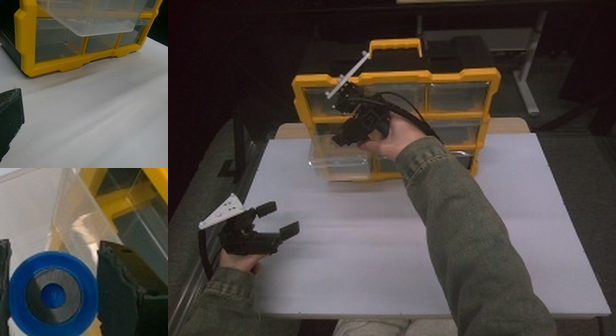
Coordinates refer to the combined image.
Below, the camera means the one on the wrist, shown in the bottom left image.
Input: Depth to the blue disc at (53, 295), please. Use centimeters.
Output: 8.8 centimeters.
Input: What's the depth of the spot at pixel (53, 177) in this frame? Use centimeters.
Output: 19.7 centimeters.
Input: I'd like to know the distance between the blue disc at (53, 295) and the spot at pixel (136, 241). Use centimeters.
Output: 18.8 centimeters.
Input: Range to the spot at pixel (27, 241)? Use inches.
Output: 9.3 inches.
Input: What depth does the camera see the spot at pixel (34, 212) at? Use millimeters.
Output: 218 millimeters.
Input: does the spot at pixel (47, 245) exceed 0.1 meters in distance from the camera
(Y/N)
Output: Y.
